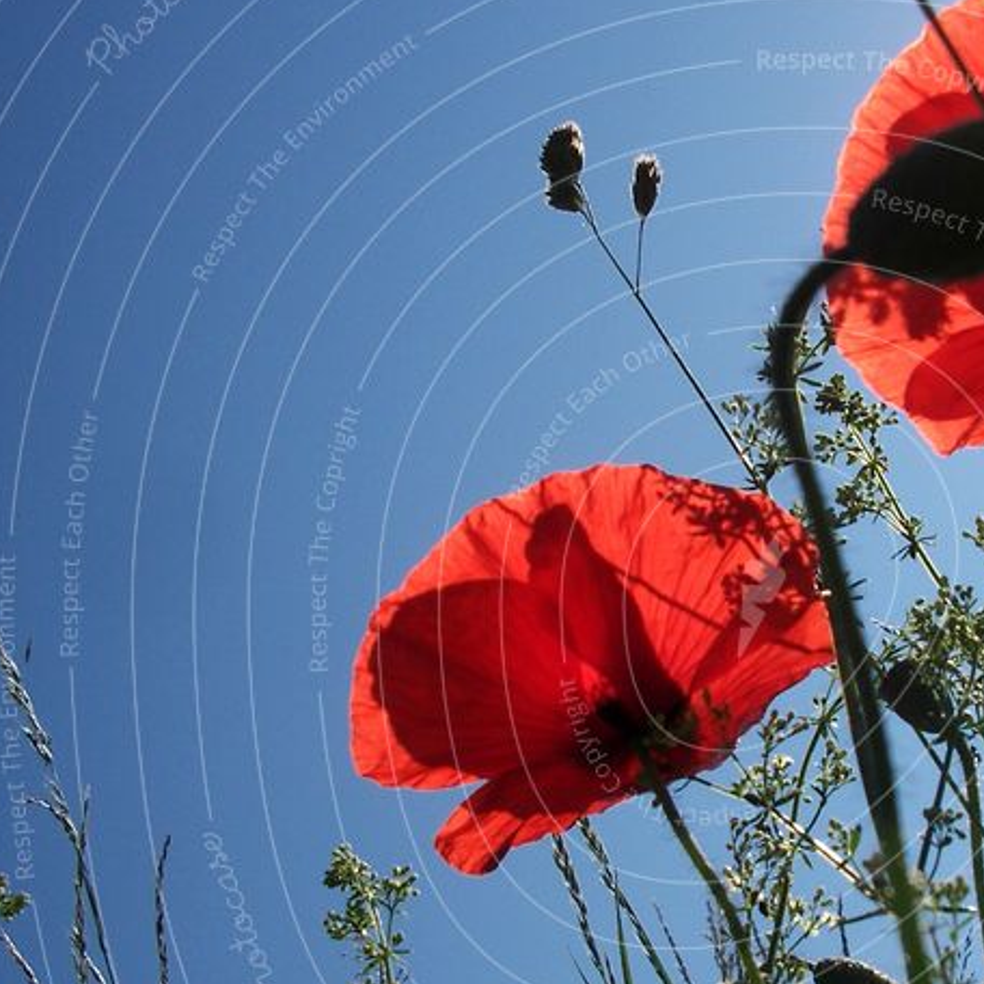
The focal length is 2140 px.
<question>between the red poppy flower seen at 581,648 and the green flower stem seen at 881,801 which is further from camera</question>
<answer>The red poppy flower.</answer>
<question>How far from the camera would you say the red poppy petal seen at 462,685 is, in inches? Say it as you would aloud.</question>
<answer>Thirteen inches.</answer>
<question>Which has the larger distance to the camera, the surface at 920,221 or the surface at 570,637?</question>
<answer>The surface at 570,637.</answer>
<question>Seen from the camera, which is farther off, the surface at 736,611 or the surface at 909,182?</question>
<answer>The surface at 736,611.</answer>
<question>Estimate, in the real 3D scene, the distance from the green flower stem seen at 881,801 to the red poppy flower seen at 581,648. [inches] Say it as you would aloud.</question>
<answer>Three inches.</answer>
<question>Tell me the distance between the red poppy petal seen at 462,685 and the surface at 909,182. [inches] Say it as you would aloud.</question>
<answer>Four inches.</answer>
